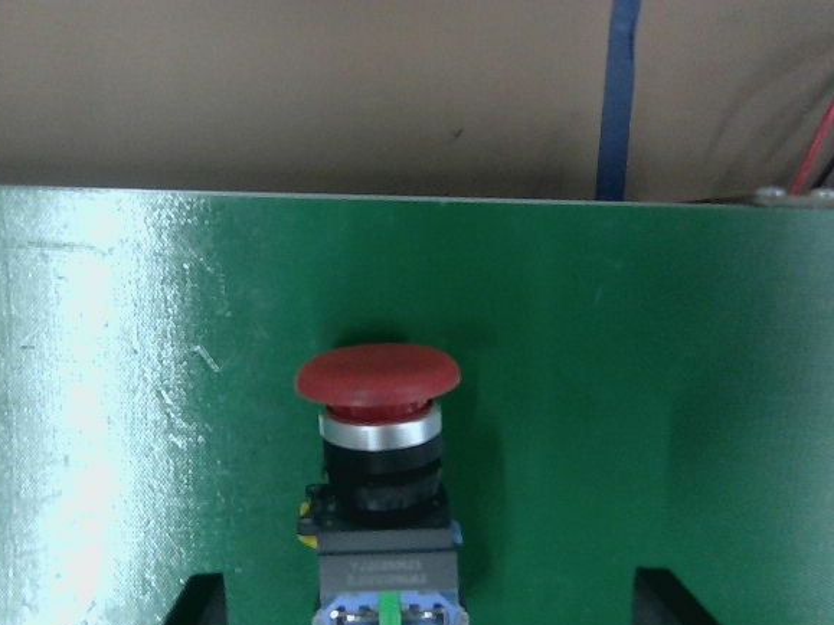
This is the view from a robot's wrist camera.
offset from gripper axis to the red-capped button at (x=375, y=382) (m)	0.012 left / 0.050 up
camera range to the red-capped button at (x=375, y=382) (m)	0.152
